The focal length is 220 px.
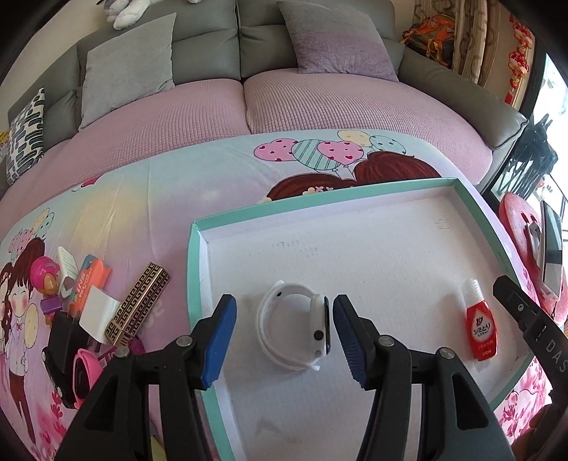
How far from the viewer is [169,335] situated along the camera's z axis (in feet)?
0.47

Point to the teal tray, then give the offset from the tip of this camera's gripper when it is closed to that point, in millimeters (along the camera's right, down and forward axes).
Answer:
[194,269], offset (-63, -17, 15)

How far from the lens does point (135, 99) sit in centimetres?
47.1

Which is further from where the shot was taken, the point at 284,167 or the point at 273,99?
the point at 273,99

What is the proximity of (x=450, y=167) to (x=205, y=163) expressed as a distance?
0.38 metres

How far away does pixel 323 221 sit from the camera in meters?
0.19

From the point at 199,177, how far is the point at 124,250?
12.0 cm

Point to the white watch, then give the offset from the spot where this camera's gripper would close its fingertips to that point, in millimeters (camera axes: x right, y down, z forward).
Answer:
[296, 331], offset (10, 26, 14)

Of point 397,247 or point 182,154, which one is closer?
point 397,247

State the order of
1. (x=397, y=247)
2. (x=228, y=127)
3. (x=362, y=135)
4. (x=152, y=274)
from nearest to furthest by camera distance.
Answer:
(x=152, y=274)
(x=397, y=247)
(x=362, y=135)
(x=228, y=127)

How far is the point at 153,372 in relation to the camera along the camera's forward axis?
6.1cm

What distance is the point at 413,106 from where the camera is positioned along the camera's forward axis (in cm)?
41.9

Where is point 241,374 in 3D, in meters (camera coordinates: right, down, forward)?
(-0.029, 0.090, 0.129)

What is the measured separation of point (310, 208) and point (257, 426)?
0.17m

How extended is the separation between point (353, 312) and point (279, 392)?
0.08 m

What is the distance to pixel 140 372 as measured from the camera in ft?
0.20

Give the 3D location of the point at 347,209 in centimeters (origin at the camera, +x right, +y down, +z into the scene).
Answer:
(5.8, -3.2, 19.1)

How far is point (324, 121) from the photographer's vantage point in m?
0.36

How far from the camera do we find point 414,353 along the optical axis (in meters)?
0.07
